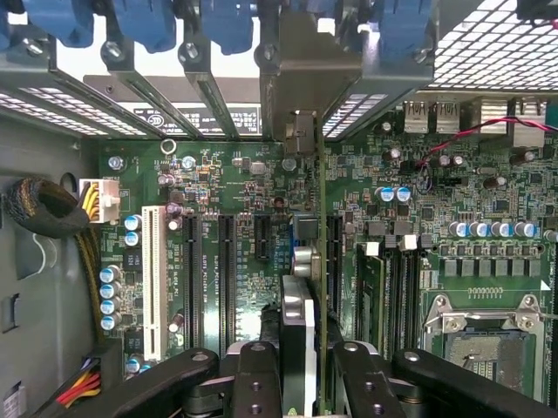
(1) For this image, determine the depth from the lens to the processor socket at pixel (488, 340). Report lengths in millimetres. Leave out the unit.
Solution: 206
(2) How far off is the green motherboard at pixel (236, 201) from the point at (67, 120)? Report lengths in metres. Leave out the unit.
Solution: 0.091
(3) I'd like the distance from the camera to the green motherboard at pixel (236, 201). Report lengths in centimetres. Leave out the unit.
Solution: 19.9
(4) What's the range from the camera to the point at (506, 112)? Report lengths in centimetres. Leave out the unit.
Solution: 17.5
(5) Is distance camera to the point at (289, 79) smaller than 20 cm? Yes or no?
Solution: yes
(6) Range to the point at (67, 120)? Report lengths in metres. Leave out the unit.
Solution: 0.147
